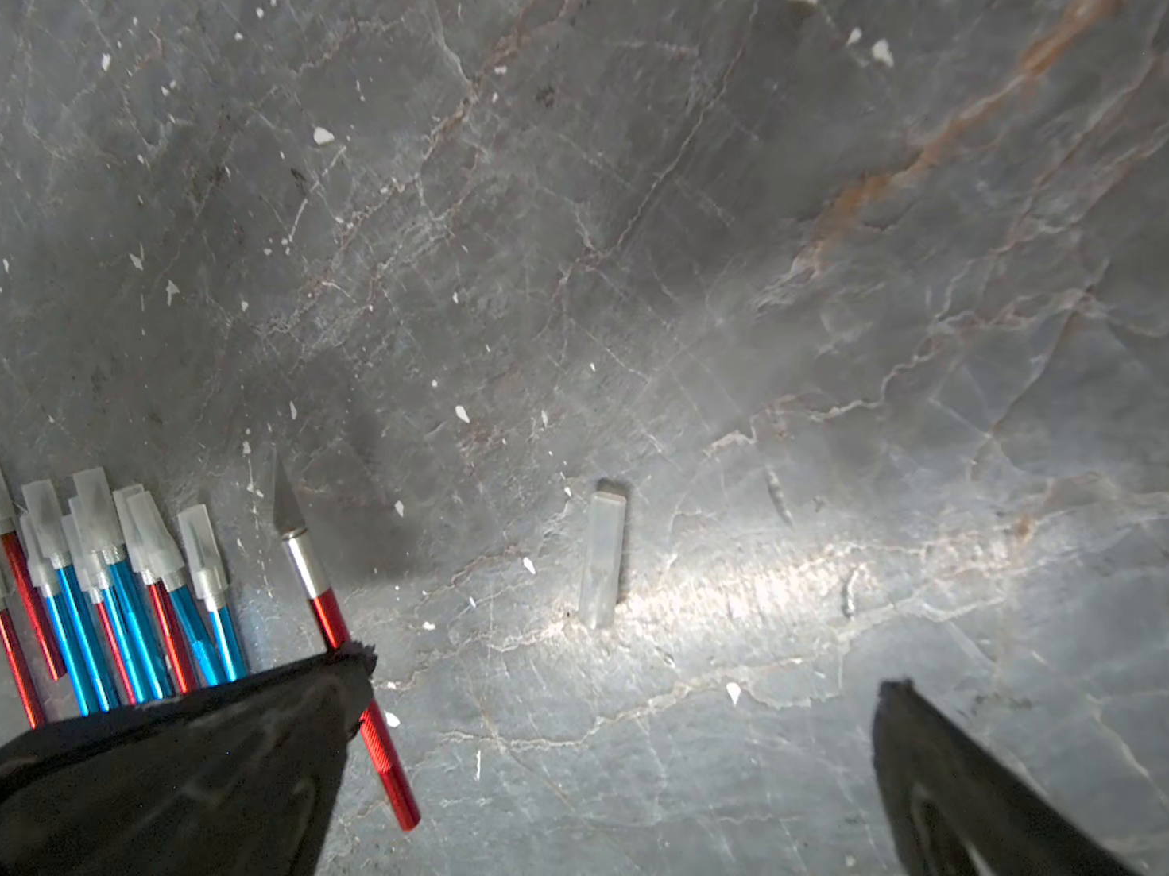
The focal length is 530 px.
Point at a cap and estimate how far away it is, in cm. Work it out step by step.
Position in the image: (207, 573)
Edges: (191, 507), (215, 606)
Size in pixels = √((215 − 191)² + (606 − 507)²) = 102 px
True size ≈ 4.7 cm
Depth = focal length × true size ÷ size in pixels = 530 × 4.7 ÷ 102 = 24.4 cm
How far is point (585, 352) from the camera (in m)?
0.171
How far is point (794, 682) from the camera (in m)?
0.168
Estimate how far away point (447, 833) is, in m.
0.240
